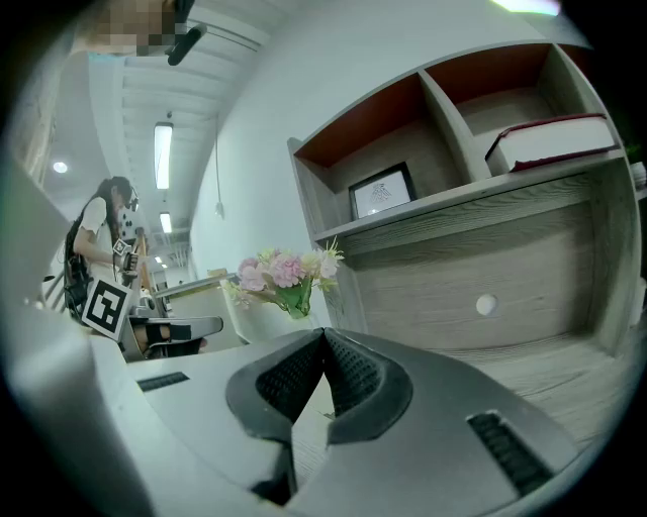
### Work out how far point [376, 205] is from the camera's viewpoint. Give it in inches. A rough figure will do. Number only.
13

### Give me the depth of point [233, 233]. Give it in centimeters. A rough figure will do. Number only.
103

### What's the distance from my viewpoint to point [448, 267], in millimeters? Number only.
270

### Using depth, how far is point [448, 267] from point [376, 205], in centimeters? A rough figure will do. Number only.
21

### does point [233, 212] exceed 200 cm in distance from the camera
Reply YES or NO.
NO

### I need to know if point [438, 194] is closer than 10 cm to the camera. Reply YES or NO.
NO

